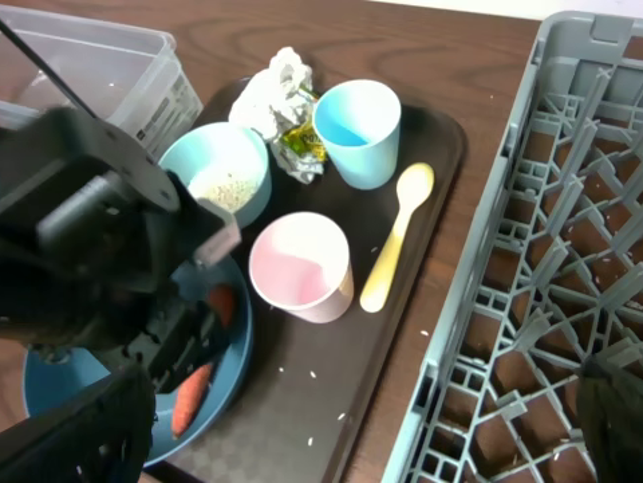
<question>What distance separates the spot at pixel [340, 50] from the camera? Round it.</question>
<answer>0.53 meters</answer>
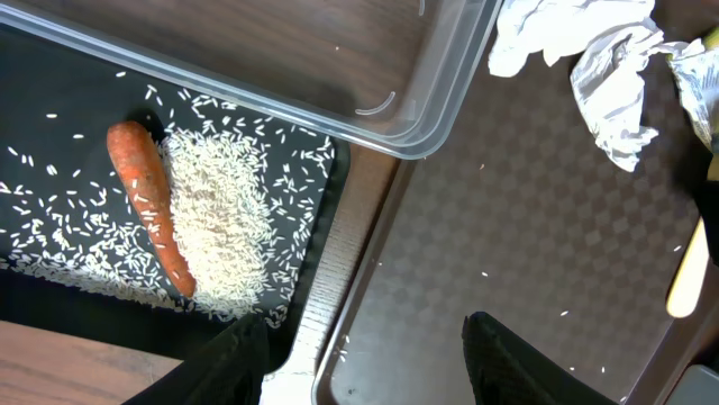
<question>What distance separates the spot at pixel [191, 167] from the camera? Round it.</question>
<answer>0.26 meters</answer>
